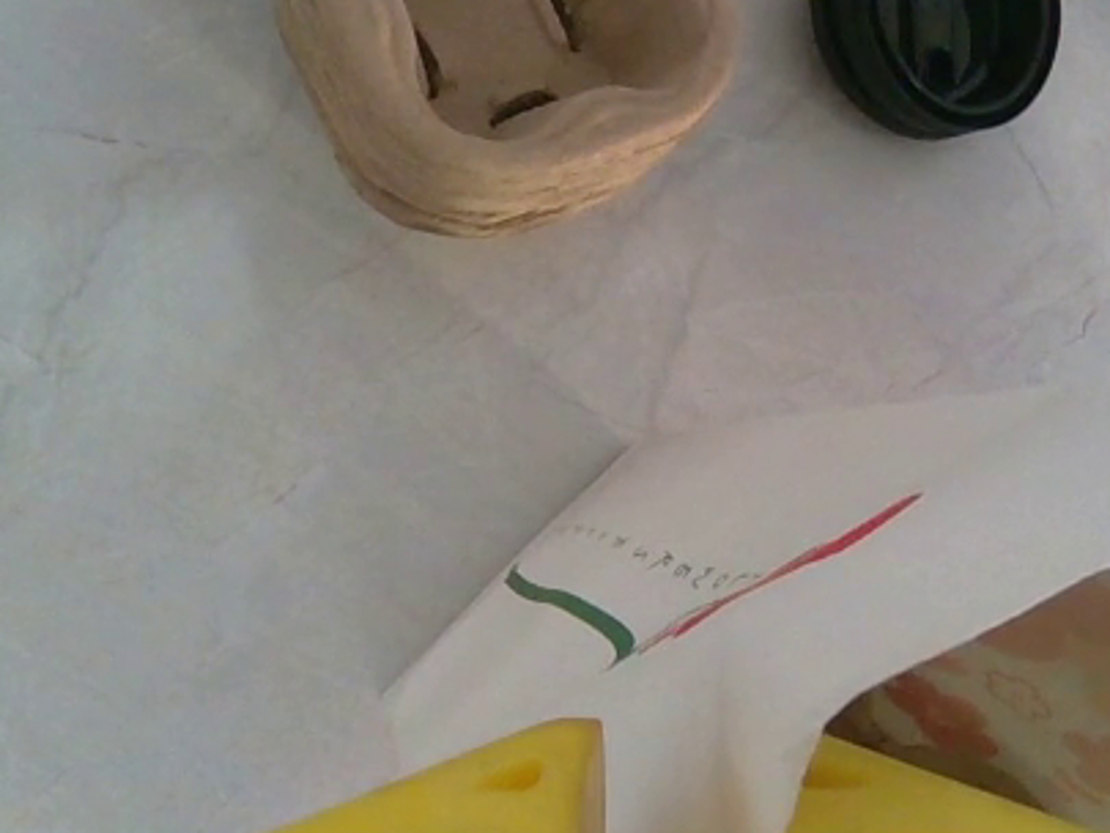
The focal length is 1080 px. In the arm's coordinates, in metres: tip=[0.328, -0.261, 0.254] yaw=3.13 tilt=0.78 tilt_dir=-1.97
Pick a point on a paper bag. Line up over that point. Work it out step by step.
Paper bag: pixel (768, 626)
Going straight down, the gripper lands at: (659, 774)
Error right in the picture: about 0.011 m
Error up in the picture: about 0.013 m
Picture right, in the arm's axes = (cos(yaw), sin(yaw)) = (cos(3.13), sin(3.13)) = (-1.000, 0.012)
Picture up, in the arm's axes = (-sin(yaw), cos(yaw)) = (-0.012, -1.000)
Move = error right * picture right + error up * picture up = 0.011 * (-1.000, 0.012) + 0.013 * (-0.012, -1.000) = (-0.011, -0.013) m
New position = tip + move = (0.328, -0.261) + (-0.011, -0.013) = (0.317, -0.274) m
Length of the move = sqrt((-0.011)^2 + (-0.013)^2) = 0.017 m
Lined up to begin with (within 0.02 m)? 0.017 < 0.02, so yes
